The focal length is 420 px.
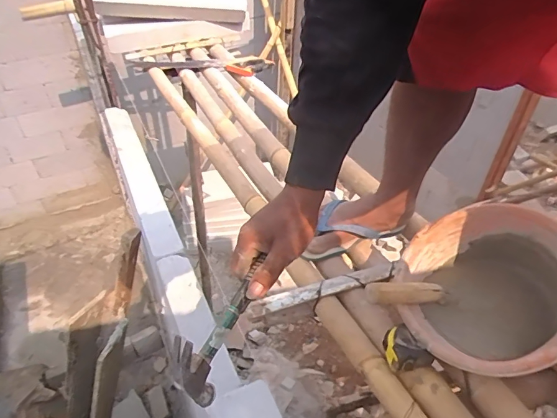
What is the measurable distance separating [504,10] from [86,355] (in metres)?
1.415

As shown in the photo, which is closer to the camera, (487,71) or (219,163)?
(487,71)

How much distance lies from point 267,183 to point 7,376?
2.257 meters

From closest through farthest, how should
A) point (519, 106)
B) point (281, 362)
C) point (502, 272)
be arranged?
point (502, 272)
point (519, 106)
point (281, 362)

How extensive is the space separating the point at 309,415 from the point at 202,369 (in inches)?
91.17

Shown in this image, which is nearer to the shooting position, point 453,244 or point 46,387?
point 453,244

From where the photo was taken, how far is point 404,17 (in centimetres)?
39.6

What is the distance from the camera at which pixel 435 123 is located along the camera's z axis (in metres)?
0.640

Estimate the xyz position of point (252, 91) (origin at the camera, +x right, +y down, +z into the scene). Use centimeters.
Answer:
(-8.7, -38.8, 136.6)

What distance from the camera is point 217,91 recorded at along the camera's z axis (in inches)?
52.92

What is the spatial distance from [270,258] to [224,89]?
1.015 metres

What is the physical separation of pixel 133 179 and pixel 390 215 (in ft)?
2.233

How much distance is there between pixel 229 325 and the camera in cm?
45.7

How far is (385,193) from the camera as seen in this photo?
0.792 metres

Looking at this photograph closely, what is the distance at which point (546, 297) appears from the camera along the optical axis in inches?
26.87

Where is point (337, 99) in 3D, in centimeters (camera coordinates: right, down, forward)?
(5.9, -11.1, 42.5)

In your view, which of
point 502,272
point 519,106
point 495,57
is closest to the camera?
point 495,57

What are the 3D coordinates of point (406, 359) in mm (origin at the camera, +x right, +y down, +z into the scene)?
(183, 217, 616)

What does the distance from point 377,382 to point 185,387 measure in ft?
1.131

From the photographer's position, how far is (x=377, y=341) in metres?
0.703

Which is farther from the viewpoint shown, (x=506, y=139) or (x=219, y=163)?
(x=506, y=139)

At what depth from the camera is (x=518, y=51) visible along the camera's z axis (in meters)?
0.527

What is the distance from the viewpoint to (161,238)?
94.6cm
